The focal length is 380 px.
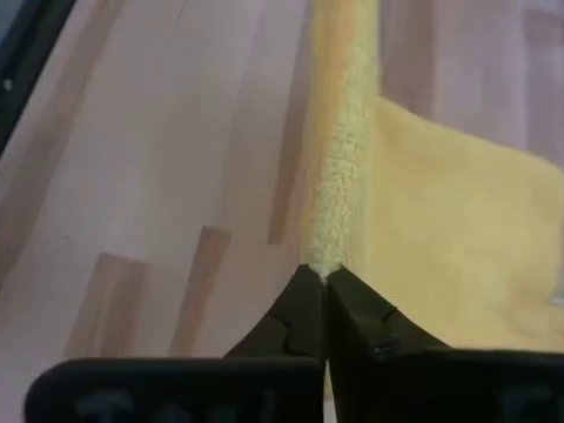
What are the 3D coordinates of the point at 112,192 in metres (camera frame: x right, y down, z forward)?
(-0.085, -0.010, 0.188)

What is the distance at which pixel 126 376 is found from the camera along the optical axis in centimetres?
3.5

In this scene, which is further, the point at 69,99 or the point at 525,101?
the point at 525,101

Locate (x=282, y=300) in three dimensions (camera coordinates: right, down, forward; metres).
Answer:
(0.000, 0.019, 0.080)

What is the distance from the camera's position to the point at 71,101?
0.193m

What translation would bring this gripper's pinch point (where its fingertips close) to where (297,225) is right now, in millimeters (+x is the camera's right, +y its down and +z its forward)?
(0, -11, 108)

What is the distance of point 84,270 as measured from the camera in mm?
175

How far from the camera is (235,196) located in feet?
0.687

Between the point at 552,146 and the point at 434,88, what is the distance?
0.384 ft

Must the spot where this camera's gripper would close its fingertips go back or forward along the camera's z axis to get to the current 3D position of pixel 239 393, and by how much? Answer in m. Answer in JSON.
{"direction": "back", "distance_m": 0.074}

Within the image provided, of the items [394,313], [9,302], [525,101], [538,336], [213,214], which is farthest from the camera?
[525,101]

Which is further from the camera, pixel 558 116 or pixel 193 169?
pixel 558 116

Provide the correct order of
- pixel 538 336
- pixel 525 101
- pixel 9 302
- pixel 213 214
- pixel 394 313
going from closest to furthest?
pixel 394 313 < pixel 9 302 < pixel 213 214 < pixel 538 336 < pixel 525 101

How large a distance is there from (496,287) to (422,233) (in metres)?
0.067

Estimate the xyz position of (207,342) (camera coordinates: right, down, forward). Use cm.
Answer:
(-3.7, 6.4, 18.5)

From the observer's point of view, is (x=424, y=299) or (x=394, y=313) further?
(x=424, y=299)

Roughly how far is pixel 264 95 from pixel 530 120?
0.737 ft

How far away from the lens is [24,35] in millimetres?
193

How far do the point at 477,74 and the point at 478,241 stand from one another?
13.8 centimetres

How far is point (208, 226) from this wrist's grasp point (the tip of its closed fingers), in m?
0.103

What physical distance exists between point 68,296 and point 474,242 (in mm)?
239

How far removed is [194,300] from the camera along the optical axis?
7.41 inches

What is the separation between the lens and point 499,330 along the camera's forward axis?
0.242 m

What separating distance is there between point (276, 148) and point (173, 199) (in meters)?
0.067

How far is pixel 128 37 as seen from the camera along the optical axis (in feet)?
0.696

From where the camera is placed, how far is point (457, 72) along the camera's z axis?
294 mm

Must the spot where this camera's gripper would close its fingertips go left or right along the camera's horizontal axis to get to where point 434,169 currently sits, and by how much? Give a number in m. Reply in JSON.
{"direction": "right", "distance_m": 0.092}
